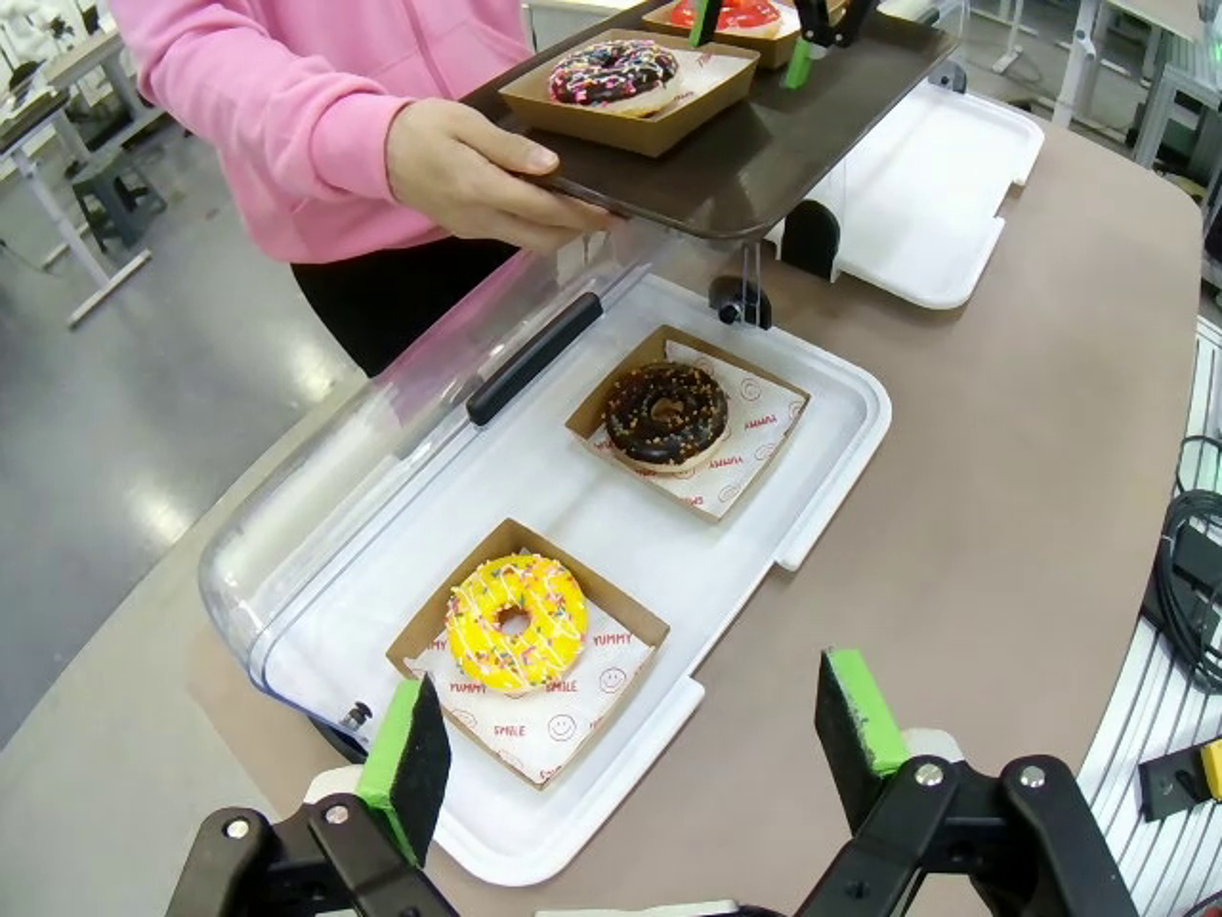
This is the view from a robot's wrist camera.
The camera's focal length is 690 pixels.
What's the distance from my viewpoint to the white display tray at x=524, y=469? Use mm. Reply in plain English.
Approximately 528 millimeters.
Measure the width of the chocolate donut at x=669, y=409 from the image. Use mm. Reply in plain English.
Looks like 92 millimeters.
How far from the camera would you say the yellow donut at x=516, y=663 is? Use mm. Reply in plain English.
424 millimeters from the camera.
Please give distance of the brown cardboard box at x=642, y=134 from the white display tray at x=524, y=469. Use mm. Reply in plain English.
Straight line: 261 millimeters.
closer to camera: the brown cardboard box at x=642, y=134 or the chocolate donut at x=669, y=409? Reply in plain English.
The brown cardboard box, by the look of it.
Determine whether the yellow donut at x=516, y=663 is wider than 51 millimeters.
Yes
